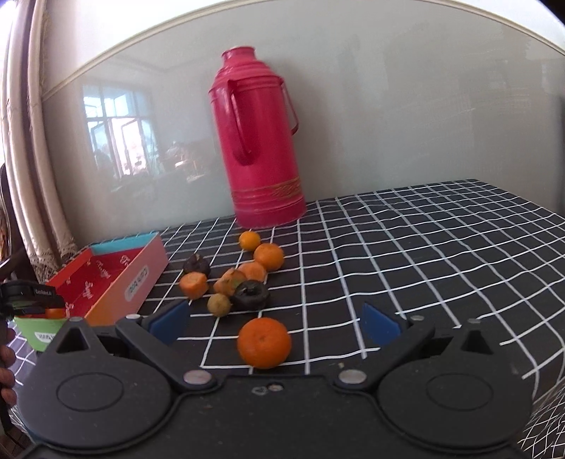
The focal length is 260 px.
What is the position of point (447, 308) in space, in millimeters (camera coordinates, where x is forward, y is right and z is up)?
(203, 161, -64)

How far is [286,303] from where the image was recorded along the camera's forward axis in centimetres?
27.0

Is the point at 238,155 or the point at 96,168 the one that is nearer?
the point at 238,155

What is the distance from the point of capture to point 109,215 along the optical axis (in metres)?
0.654

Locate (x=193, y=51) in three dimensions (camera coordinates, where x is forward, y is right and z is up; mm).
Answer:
(493, -200, 455)

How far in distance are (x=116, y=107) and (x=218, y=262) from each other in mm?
539

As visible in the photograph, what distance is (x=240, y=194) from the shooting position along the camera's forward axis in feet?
1.611

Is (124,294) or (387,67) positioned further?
(387,67)

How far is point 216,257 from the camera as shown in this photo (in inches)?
16.15

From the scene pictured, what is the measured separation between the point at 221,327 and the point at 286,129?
1.206 ft

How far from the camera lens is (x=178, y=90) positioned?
53.2 cm

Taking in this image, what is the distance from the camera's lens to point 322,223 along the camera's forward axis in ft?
1.503

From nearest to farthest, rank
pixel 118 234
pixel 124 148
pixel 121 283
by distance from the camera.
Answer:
pixel 121 283, pixel 124 148, pixel 118 234

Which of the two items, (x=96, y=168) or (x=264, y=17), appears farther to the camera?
(x=96, y=168)

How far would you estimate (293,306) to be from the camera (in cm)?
26.4

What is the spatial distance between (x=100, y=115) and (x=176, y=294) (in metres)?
0.594

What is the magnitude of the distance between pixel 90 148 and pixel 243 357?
0.735 metres

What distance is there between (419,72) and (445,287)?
0.555m

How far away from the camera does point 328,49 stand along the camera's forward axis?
19.00 inches

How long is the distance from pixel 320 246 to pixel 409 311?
0.181m

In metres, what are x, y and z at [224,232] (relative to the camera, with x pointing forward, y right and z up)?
(0.512, -0.103, 0.015)

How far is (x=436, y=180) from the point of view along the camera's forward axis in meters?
0.577

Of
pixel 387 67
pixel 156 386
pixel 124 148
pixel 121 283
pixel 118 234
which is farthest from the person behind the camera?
pixel 118 234
